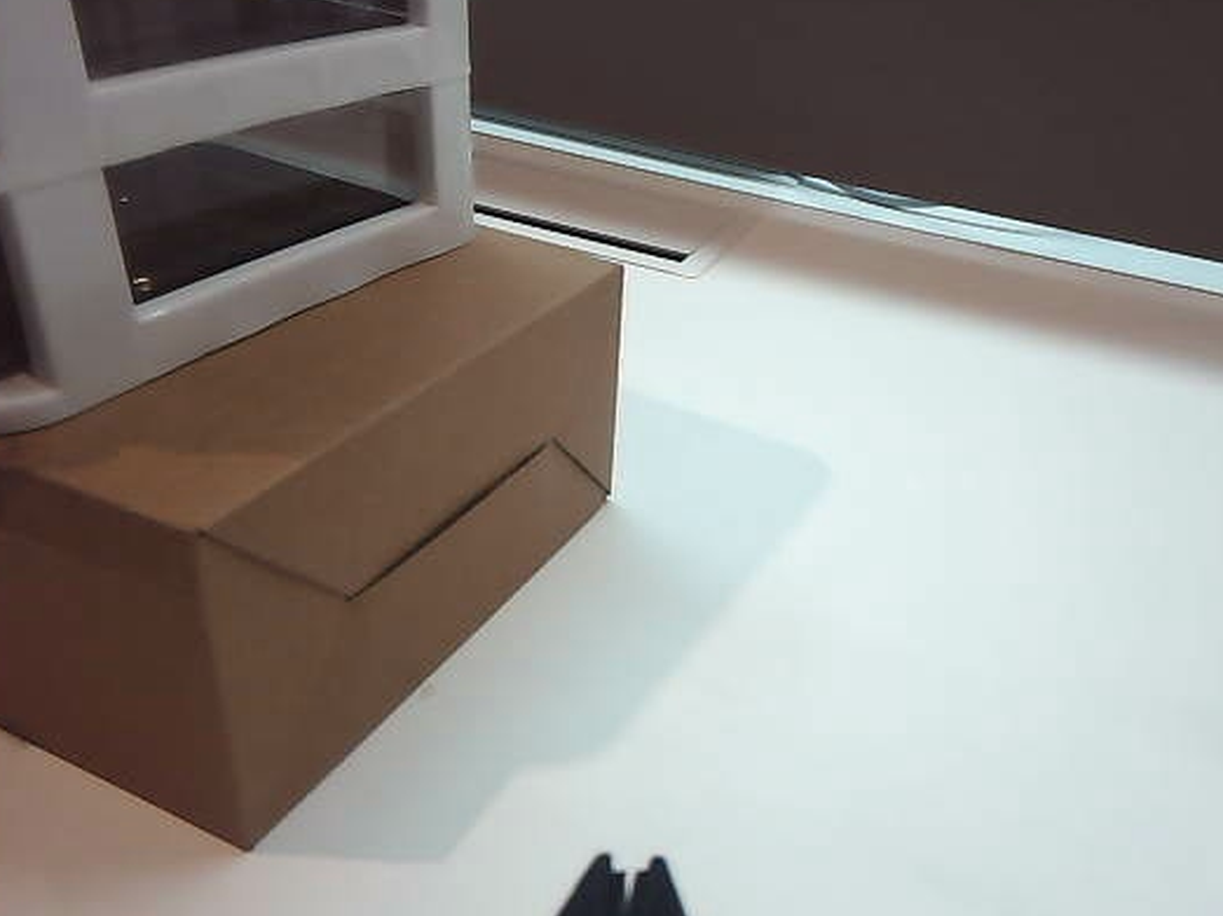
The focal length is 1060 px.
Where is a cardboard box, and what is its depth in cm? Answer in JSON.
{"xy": [228, 561], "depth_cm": 21.1}
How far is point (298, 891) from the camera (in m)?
0.242
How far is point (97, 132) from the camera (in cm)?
21.2
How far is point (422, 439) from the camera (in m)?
0.260
